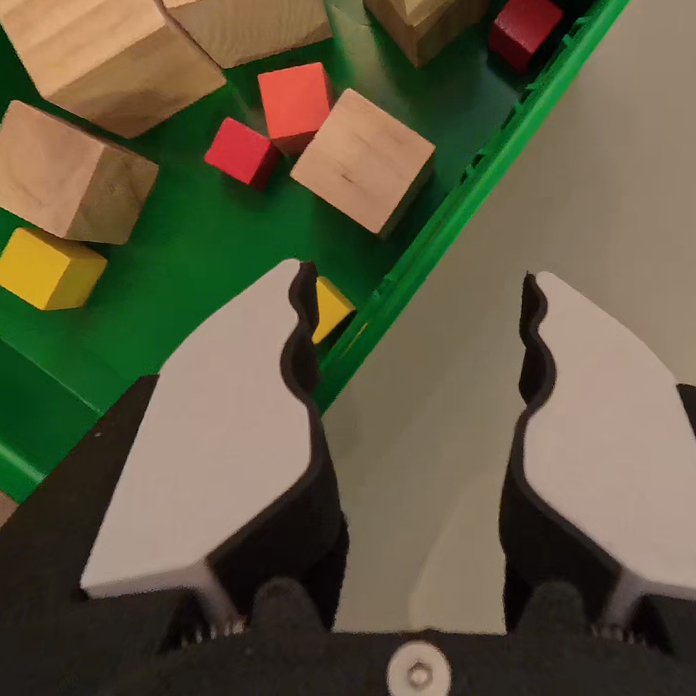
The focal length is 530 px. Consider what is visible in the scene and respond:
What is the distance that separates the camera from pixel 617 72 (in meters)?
0.20

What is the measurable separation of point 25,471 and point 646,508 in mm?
219

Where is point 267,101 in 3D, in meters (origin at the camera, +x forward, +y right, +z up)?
(0.206, -0.029, 0.097)

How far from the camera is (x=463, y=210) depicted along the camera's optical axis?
0.414ft

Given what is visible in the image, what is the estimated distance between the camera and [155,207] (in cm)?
24.5

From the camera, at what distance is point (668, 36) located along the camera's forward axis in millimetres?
199

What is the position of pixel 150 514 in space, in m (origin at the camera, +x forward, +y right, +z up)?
(0.073, -0.024, -0.020)

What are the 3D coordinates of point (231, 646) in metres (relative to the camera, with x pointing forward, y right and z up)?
(0.056, -0.010, -0.028)

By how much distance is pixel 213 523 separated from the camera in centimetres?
7.1

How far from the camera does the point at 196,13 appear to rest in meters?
0.19

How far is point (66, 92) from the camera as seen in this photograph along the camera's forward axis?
195 millimetres

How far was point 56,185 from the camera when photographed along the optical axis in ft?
0.69

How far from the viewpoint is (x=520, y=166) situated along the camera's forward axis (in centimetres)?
21.7
